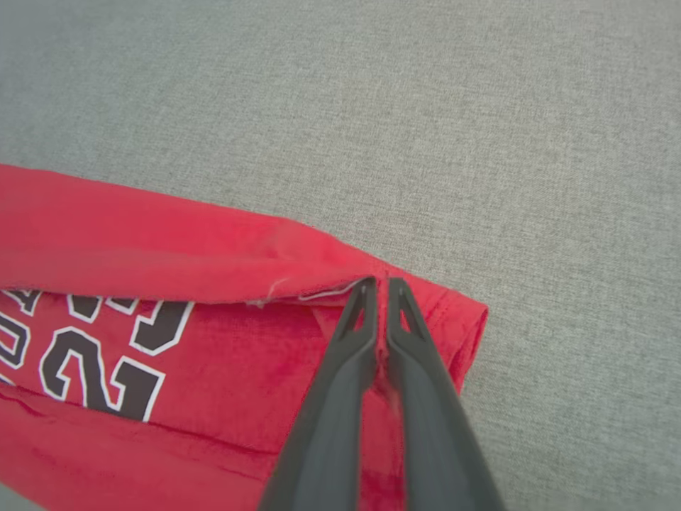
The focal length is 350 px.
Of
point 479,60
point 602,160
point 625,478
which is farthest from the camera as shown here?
point 479,60

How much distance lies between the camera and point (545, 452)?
0.13 metres

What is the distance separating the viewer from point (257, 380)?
0.17m

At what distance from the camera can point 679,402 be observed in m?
0.13

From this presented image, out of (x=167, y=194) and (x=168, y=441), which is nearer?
(x=168, y=441)

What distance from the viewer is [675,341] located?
5.19 inches

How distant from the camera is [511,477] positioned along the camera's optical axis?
13.4cm

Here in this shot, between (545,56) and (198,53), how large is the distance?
0.777ft

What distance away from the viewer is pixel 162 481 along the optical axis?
0.537 ft

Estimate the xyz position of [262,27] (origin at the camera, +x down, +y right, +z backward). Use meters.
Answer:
(-0.168, -0.057, -0.256)

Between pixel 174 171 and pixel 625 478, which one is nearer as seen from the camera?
pixel 625 478

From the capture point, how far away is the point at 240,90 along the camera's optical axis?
233 millimetres

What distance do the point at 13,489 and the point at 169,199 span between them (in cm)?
17.6

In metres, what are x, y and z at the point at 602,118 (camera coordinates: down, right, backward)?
(-0.073, 0.140, -0.172)

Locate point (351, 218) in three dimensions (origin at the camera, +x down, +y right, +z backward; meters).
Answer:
(-0.019, 0.006, -0.183)

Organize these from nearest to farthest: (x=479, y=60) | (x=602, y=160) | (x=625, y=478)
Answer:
(x=625, y=478), (x=602, y=160), (x=479, y=60)

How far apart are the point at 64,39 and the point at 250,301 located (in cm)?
33.1

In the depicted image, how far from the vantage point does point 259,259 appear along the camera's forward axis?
0.17 meters

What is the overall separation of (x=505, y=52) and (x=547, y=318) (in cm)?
16.2

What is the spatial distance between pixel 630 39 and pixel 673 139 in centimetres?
7.7

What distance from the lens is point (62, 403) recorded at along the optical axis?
0.19 meters

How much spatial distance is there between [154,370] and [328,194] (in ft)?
0.42
